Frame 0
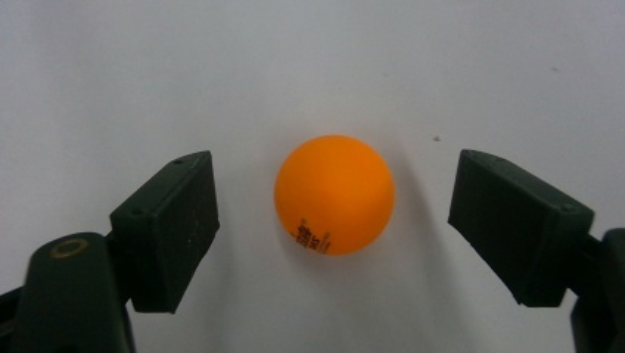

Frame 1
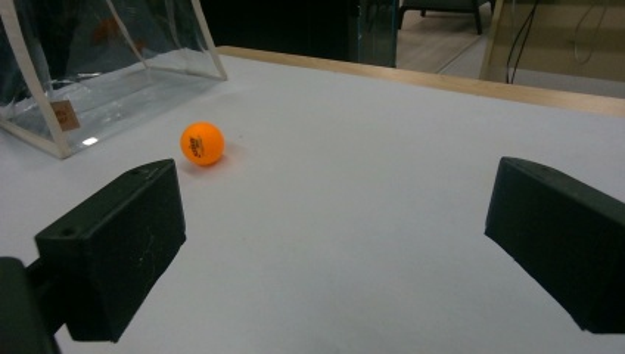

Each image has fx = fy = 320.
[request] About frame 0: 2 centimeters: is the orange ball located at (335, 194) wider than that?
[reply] Yes
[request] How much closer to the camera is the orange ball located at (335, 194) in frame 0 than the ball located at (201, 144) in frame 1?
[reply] 19.6 centimeters
